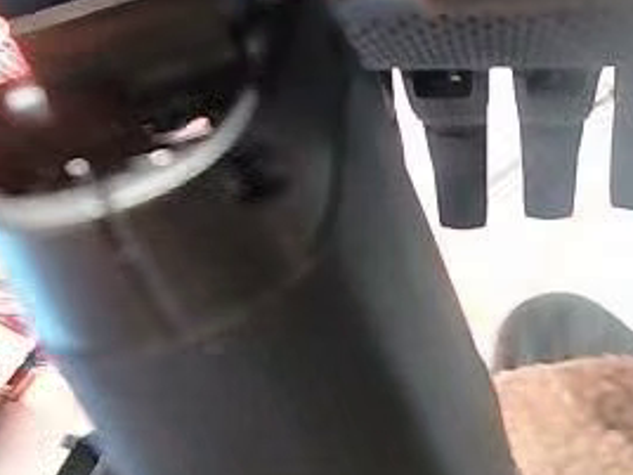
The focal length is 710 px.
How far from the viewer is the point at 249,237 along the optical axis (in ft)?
0.220

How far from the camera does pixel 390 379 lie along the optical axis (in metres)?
0.079

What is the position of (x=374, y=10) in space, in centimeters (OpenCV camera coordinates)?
(0.5, -2.0, 6.5)

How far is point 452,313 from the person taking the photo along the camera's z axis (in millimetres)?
89

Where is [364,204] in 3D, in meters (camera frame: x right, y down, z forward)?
(0.005, -0.003, 0.073)

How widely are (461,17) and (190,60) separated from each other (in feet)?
0.077

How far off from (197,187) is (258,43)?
0.013 meters

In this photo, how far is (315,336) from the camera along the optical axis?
72 mm

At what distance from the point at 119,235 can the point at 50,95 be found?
0.013 meters

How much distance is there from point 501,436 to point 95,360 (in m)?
0.056

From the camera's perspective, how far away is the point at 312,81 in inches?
2.68

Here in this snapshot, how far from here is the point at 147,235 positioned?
6.6 centimetres

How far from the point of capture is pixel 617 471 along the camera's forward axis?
0.429 ft

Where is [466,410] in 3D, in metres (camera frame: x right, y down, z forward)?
(0.019, 0.022, 0.089)

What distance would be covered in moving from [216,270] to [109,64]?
0.062ft

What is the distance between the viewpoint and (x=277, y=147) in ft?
0.218

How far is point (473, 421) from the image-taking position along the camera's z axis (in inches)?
3.58
